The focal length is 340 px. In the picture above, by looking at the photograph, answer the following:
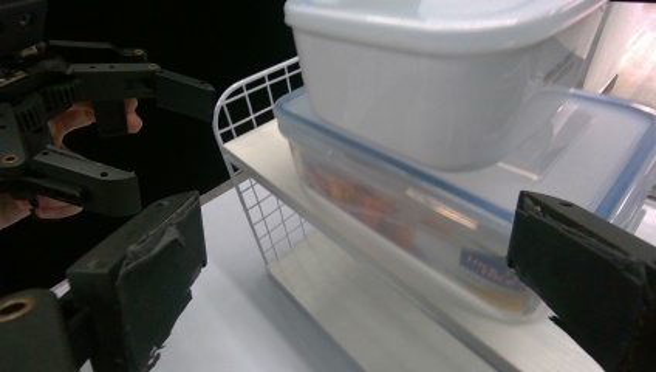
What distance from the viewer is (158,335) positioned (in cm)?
7.0

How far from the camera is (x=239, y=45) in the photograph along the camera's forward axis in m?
1.061

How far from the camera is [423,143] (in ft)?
0.471

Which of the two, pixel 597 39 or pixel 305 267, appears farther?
pixel 597 39

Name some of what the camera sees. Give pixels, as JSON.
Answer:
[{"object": "white container", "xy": [433, 70]}]

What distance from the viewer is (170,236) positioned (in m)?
0.075

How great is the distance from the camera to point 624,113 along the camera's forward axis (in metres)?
0.170

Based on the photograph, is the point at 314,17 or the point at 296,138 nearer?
the point at 314,17

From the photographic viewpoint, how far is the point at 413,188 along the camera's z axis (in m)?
0.154

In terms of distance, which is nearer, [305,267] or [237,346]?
[237,346]

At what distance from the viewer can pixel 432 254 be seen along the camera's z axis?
0.176m

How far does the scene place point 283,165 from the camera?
0.290 m

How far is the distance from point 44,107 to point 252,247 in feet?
1.136

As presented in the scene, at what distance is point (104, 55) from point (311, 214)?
6.90 inches

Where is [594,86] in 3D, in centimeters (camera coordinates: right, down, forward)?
(126.2, -47.4, 156.6)

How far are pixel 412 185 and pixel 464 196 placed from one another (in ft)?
0.080

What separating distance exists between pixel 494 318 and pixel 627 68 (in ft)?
8.497

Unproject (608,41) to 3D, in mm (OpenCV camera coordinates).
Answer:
(1177, -607, 1391)
